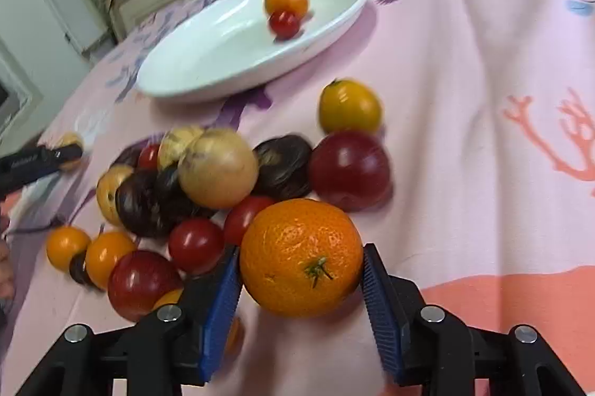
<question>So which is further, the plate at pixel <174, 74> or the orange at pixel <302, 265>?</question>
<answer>plate</answer>
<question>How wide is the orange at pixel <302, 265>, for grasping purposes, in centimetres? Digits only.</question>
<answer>4.2</answer>
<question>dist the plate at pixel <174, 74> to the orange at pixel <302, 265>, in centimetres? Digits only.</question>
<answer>29.5</answer>
